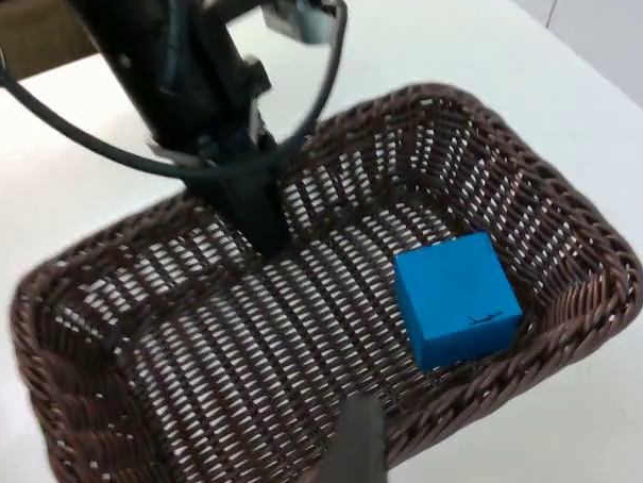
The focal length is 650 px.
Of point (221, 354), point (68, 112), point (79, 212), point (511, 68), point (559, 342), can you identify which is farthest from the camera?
point (511, 68)

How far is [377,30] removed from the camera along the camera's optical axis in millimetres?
770

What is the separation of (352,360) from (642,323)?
10.12 inches

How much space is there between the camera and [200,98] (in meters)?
0.329

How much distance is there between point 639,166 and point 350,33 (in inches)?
13.66

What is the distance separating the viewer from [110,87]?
2.312ft

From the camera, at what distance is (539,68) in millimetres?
734

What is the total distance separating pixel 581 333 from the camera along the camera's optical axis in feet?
1.074

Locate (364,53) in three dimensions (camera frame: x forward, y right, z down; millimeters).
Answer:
(745, 48, -212)

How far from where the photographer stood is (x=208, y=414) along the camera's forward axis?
0.446 meters

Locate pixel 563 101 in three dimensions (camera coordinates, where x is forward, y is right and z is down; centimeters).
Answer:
(70.3, 25.8, -14.9)

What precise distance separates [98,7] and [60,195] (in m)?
0.356

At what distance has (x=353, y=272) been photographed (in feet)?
1.670

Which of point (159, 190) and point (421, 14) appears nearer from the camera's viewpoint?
point (159, 190)

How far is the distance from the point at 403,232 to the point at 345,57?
299 mm

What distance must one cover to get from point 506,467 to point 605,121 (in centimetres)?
39.5

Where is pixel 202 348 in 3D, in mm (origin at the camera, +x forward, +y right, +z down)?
(477, -88, 79)

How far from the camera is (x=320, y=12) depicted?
0.342 meters

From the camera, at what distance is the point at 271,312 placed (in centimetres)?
49.3

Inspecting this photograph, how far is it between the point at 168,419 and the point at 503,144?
296 mm

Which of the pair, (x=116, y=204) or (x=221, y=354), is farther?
(x=116, y=204)

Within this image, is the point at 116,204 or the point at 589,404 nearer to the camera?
the point at 589,404

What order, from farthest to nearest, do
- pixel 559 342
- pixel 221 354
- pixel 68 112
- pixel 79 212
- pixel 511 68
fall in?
1. pixel 511 68
2. pixel 68 112
3. pixel 79 212
4. pixel 221 354
5. pixel 559 342
